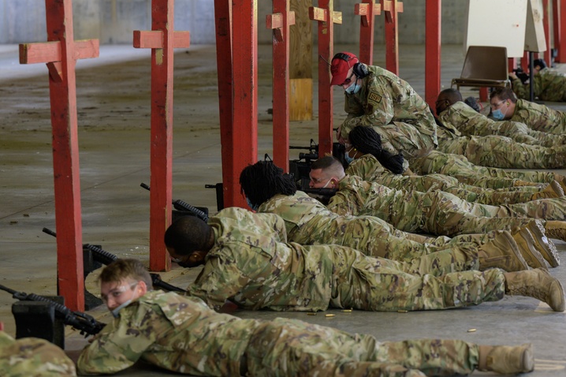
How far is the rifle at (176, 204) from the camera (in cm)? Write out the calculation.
Opposite edges: (140, 186), (208, 214)
True size ~ 41.9 cm
Apparent size = sqrt((208 - 140)**2 + (214 - 186)**2) = 74 px
Focal length ~ 2070 px
Distance = focal length * true size / apparent size = 2070 * 41.9 / 74 = 1172.1 cm
